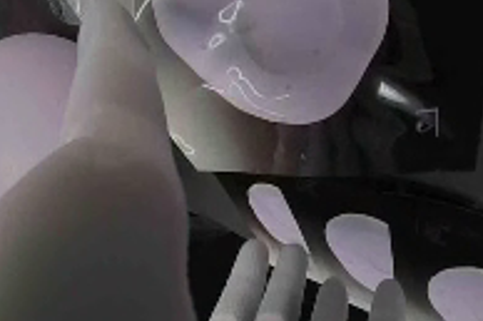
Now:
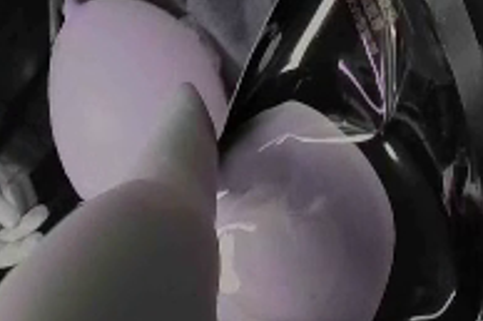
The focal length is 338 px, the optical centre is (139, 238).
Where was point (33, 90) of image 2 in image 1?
out of view
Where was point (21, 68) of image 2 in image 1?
out of view
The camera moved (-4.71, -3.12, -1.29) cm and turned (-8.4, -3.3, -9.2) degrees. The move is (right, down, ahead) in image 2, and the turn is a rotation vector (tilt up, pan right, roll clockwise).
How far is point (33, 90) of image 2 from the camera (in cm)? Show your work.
In image 1: out of view, so can't triangulate
Depth by eye: about 128.2 cm
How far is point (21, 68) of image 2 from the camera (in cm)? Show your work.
In image 1: out of view, so can't triangulate
Depth by eye: about 122.4 cm
